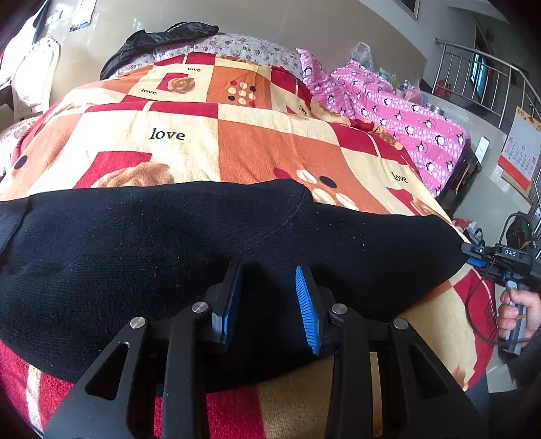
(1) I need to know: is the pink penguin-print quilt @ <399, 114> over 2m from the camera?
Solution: no
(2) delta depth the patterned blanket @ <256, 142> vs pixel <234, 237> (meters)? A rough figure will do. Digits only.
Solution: 0.18
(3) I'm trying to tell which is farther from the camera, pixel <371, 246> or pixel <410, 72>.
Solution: pixel <410, 72>
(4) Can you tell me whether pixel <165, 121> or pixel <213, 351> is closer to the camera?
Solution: pixel <213, 351>
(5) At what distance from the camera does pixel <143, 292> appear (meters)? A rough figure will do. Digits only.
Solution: 0.09
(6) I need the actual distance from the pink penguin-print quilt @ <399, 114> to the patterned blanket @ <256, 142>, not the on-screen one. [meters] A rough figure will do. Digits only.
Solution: 0.99
